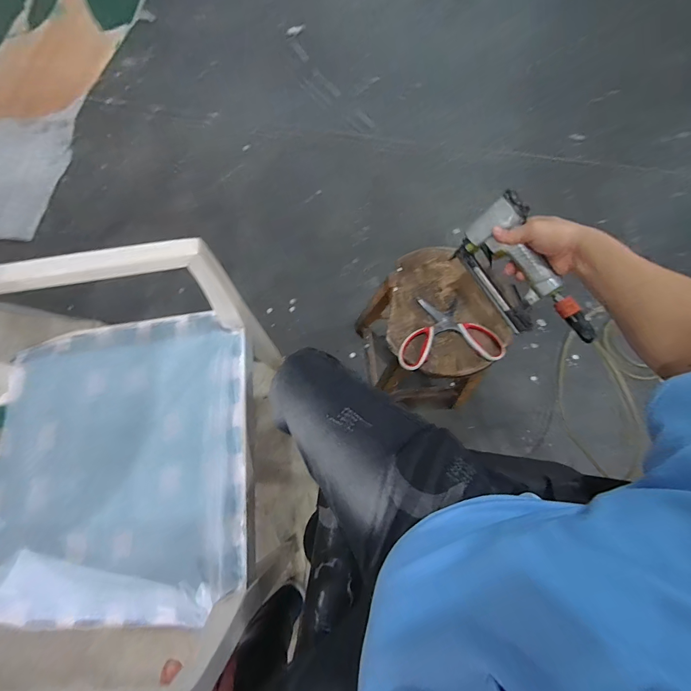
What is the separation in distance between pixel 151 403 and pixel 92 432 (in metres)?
0.11

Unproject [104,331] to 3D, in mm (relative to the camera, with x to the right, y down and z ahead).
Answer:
(-466, -28, 681)

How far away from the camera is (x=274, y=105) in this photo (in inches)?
62.02

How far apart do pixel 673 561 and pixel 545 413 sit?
36.68 inches

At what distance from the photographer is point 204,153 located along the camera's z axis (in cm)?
138.5

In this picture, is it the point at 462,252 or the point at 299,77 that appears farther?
the point at 299,77

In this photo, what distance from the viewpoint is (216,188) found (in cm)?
134.6

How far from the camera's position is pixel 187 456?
607 mm

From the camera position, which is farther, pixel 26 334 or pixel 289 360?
pixel 26 334

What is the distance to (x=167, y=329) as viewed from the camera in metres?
0.67

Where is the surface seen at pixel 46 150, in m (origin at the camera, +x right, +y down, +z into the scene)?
(-1.123, -0.731, 1.322)

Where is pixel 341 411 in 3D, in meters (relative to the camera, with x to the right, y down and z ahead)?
(-0.006, 0.097, 0.514)

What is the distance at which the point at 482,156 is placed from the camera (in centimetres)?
135.5

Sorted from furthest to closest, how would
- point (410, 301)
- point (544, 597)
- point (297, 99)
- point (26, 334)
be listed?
point (297, 99), point (26, 334), point (410, 301), point (544, 597)

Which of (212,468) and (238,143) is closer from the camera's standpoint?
(212,468)

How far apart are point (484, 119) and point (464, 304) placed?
40.48 inches

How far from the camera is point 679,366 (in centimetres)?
37.2

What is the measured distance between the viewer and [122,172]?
1.33 m

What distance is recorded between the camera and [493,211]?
0.56m

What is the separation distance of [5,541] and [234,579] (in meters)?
0.39

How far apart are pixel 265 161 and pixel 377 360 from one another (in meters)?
0.94

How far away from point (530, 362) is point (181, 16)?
82.12 inches

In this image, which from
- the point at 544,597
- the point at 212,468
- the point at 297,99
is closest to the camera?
the point at 544,597
